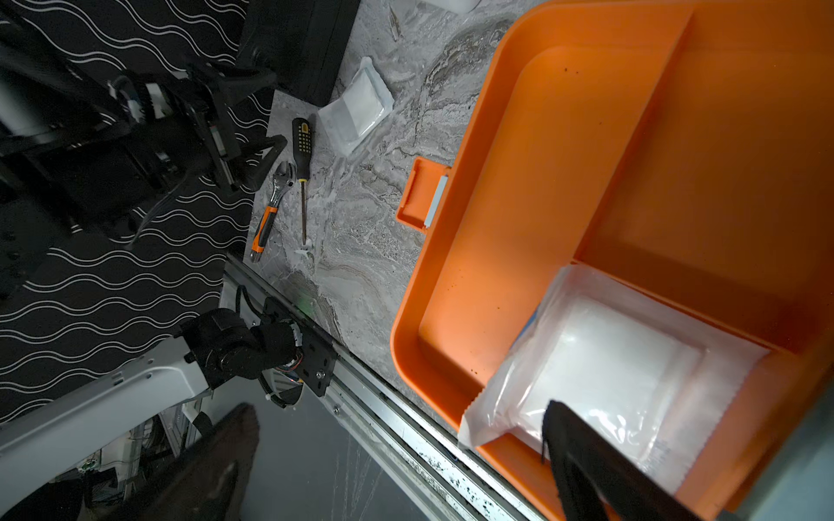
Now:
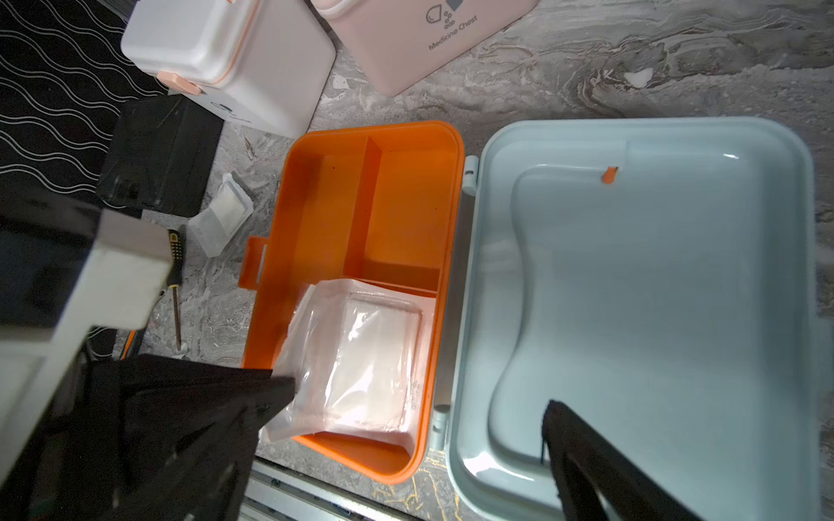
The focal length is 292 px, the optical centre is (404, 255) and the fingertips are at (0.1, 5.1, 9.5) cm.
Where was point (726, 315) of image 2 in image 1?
out of view
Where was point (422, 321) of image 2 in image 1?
[703, 363]
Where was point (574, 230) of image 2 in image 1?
out of view
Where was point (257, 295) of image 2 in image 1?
[421, 236]
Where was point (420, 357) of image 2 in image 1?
[682, 412]
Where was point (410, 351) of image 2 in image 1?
[667, 397]
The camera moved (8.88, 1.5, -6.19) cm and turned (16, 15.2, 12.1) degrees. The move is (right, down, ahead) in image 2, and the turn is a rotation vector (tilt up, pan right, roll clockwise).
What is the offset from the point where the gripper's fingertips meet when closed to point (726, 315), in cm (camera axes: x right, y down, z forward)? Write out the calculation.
Match in image 1: out of view, so can't triangulate
Depth by eye ≈ 15.3 cm
Right of the camera ≈ 17.0 cm
Down from the camera ≈ 3.0 cm
Offset = (right, down, depth) - fingertips = (17.0, 3.0, 15.3) - (0.1, 5.1, 9.5) = (16.9, -2.1, 5.8) cm
Would the fingertips close on that exact spot? no
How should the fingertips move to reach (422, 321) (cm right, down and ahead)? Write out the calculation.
Match in image 1: (703, 363)
Lens distortion: small
Without the rotation = (703, 363) rotated by (-16, -15.2, -12.1) degrees = (618, 377)
Parallax in x = 618 - 422 = 196 px
Pixels from centre = 618 - 404 = 214 px
Depth = (focal length * move right - pixels from centre * move ahead) / parallax = (292 * 8.88 - 214 * (-6.19)) / 196 = (2592.96 - (-1324.66)) / 196 = 3917.62 / 196 = 20.0 cm
Right of the camera ≈ 1.2 cm
Down from the camera ≈ 4.2 cm
Offset = (right, down, depth) - fingertips = (1.2, 4.2, 20.0) - (0.1, 5.1, 9.5) = (1.1, -0.9, 10.5) cm
Would the fingertips close on that exact spot? no
